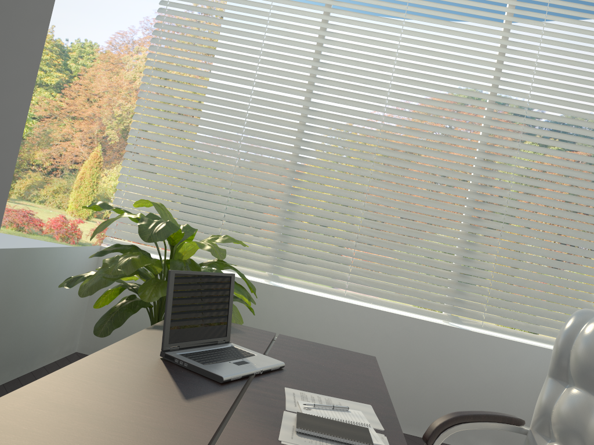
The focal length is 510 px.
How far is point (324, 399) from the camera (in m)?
1.59
